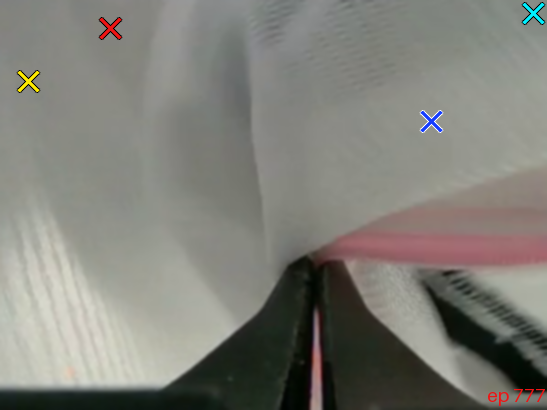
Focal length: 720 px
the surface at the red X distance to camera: 20.4cm
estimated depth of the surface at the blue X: 12.8cm
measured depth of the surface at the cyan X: 11.8cm
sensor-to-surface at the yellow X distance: 19.3cm
